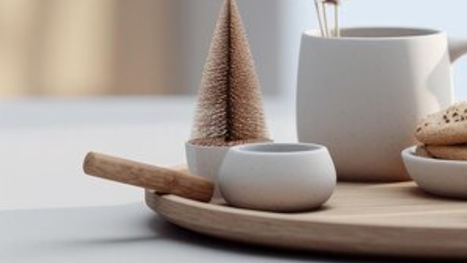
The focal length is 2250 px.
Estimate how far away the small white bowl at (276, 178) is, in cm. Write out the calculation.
Edge pixels: (216, 177), (336, 177)
Actual size ≈ 6.2 cm
Size in pixels = 336 - 216 = 120 px
Distance = focal length * actual size / size in pixels = 2250 * 6.2 / 120 = 116.2 cm
